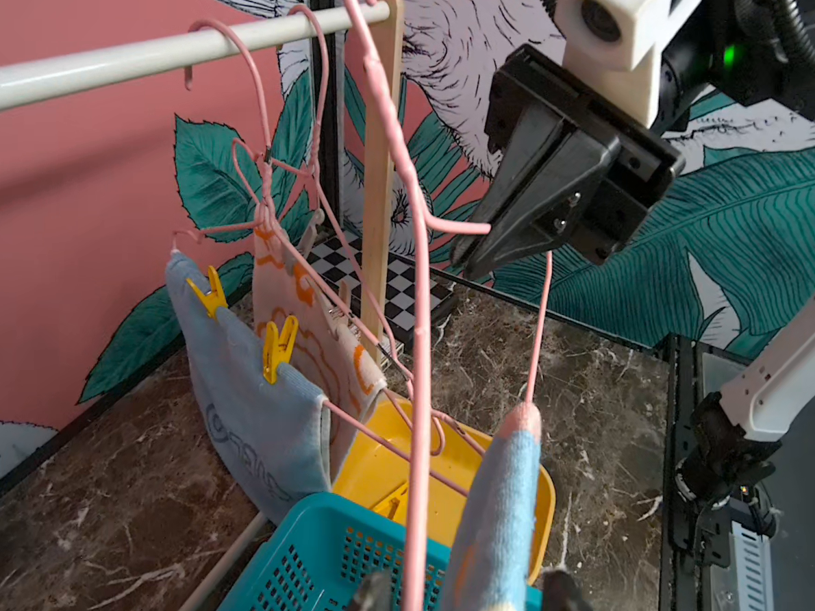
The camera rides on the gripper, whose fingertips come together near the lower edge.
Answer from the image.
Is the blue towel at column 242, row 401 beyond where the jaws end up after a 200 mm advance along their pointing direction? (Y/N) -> Y
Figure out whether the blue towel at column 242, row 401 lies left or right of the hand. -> left
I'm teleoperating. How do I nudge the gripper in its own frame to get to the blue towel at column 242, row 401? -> left by 207 mm, then down by 165 mm, then forward by 299 mm
